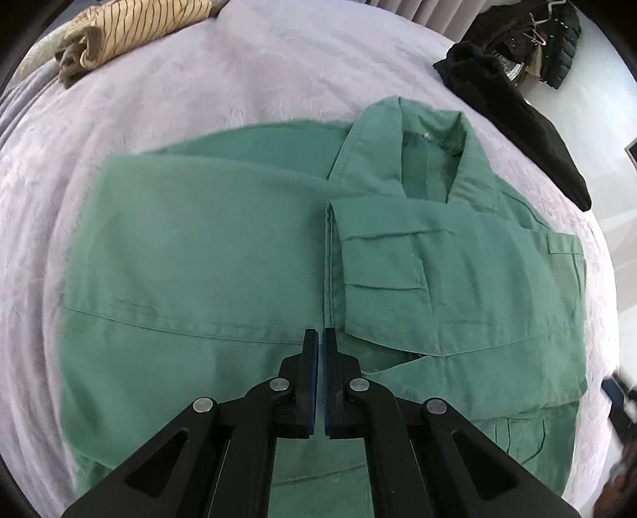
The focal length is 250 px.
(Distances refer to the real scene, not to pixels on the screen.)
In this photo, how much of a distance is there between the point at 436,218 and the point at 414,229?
1.01 inches

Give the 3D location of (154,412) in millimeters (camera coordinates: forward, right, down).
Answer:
(95, -89, 78)

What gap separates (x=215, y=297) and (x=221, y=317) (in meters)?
0.01

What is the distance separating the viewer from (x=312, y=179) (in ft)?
0.54

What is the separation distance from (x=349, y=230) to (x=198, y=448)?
0.451ft

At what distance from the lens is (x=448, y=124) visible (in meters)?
0.20

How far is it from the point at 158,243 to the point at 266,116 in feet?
0.47

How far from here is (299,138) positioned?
0.584ft

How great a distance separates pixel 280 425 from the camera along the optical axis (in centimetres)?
6.4

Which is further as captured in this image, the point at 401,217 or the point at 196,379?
the point at 401,217

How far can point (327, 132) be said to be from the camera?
0.18 metres

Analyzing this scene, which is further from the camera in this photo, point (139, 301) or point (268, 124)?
point (268, 124)

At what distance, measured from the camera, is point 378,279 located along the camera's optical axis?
0.14m

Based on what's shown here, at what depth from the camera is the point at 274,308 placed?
134 mm

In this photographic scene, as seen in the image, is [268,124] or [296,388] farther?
[268,124]

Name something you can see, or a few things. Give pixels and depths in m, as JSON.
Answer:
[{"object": "green jacket", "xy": [198, 271], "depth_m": 0.129}]

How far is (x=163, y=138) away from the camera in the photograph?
161 mm

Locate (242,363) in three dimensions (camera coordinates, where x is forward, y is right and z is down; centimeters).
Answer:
(12.0, -4.1, 5.0)
